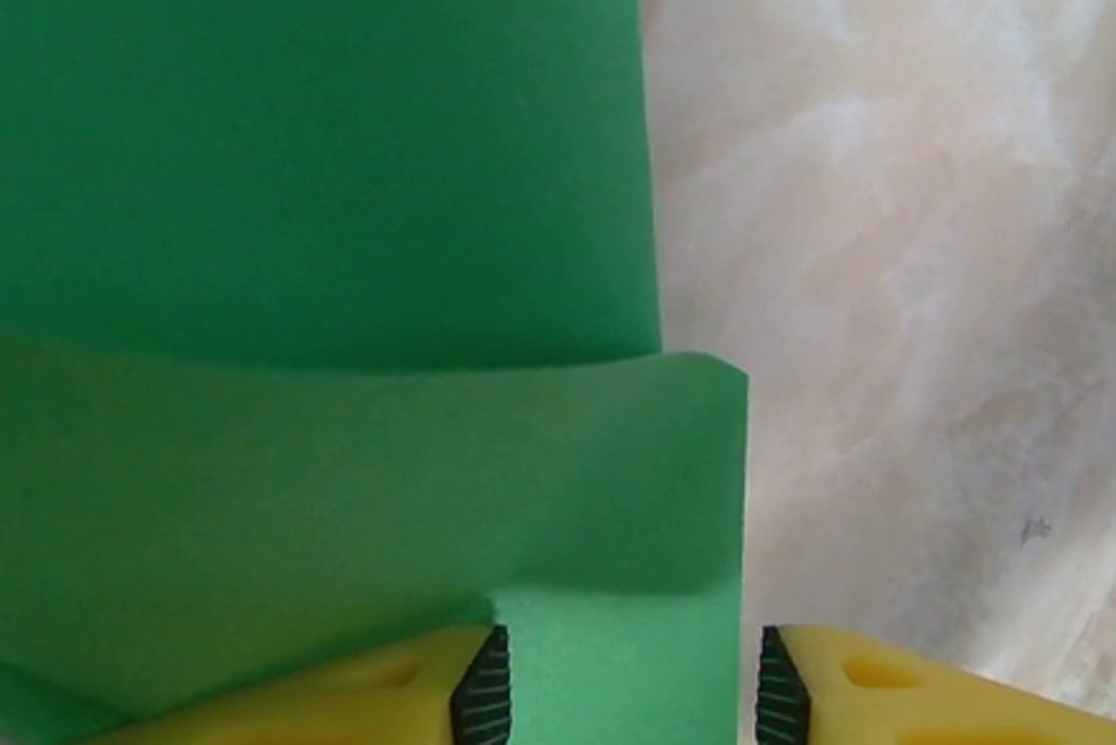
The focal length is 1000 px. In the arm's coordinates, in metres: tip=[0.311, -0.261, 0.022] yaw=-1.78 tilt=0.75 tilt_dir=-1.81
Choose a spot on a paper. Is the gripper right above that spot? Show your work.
Paper: at (236, 21)
Spot straight below the gripper: (582, 630)
Error right in the image ≈ -0.023 m
Error up in the image ≈ 0.062 m
Image right, in the arm's axes = (cos(yaw), sin(yaw)) = (cos(-1.78), sin(-1.78)) = (-0.208, -0.978)
Image up, in the arm's axes = (-sin(yaw), cos(yaw)) = (0.978, -0.208)
Move = error right × image right + error up × image up = -0.023 × (-0.208, -0.978) + 0.062 × (0.978, -0.208) = (0.065, 0.010) m
Goal = tip + move = (0.311, -0.261) + (0.065, 0.010) = (0.376, -0.251) m
Length of the move = √(0.065² + 0.010²) = 0.066 m
Lined up (within 0.02 m)? 0.066 ≥ 0.02, so no
